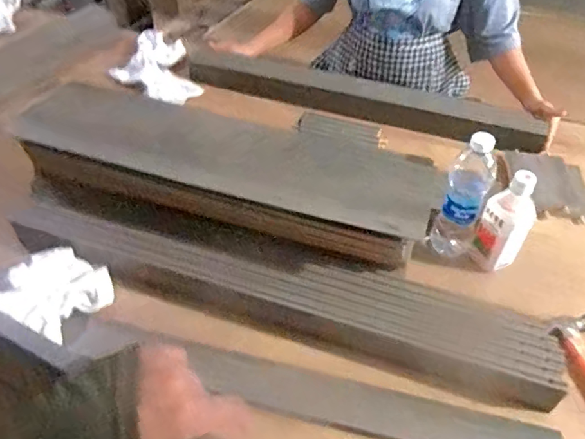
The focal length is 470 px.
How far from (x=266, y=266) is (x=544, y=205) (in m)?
0.570

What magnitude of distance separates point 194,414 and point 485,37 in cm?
114.3

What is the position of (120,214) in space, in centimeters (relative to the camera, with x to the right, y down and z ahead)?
(-27.7, -0.9, 77.3)

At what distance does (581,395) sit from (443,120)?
0.646 meters

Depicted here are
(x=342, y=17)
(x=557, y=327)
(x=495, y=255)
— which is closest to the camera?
(x=557, y=327)

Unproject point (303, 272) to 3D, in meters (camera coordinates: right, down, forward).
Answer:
(0.017, 0.079, 0.706)

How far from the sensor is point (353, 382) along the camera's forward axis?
0.652 meters

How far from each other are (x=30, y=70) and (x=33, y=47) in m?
0.170

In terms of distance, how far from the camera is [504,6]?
1099mm

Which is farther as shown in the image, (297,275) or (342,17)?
(342,17)

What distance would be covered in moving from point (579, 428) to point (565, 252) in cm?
34.6

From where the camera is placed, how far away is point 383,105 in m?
1.098

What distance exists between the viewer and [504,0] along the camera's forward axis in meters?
1.094

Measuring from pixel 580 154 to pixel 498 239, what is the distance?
17.97 inches

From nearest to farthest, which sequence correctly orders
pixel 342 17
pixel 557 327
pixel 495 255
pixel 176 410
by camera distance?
1. pixel 176 410
2. pixel 557 327
3. pixel 495 255
4. pixel 342 17

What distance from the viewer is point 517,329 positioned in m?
0.623

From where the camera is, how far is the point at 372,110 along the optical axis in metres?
1.103

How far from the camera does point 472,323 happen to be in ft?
2.094

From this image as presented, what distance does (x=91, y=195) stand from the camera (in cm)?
78.3

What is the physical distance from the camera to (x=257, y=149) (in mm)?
760

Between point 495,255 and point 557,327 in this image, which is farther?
point 495,255

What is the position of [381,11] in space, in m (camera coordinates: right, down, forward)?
(0.213, -0.496, 1.123)
